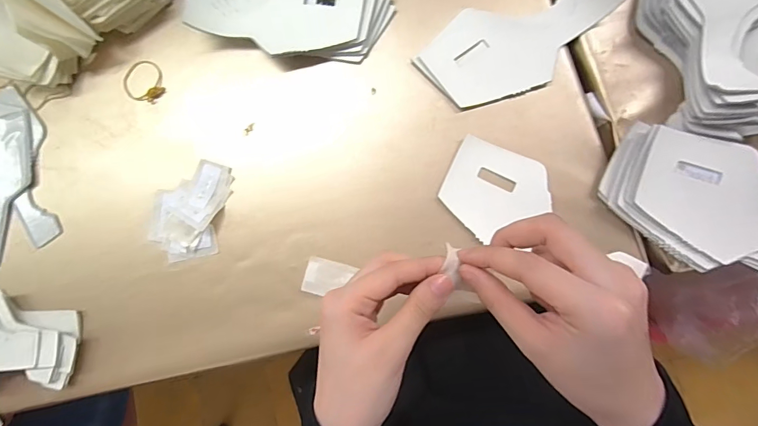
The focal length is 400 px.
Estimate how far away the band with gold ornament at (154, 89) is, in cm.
44.2
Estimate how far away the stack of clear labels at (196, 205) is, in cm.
41.4
